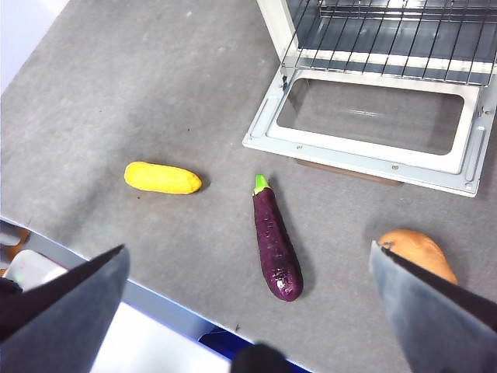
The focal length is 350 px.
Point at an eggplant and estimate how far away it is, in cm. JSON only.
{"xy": [276, 242], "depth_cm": 42.7}
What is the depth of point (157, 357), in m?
0.46
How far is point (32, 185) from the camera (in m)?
0.66
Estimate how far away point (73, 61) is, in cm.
78.0
